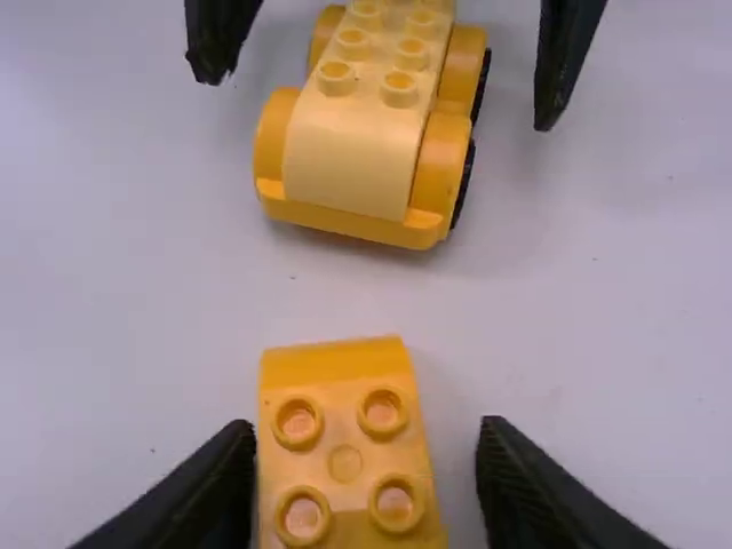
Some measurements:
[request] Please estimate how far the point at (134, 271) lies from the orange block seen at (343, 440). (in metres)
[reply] 0.082
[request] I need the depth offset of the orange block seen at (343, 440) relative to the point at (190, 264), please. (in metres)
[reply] -0.046
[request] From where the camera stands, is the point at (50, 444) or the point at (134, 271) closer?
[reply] point at (50, 444)
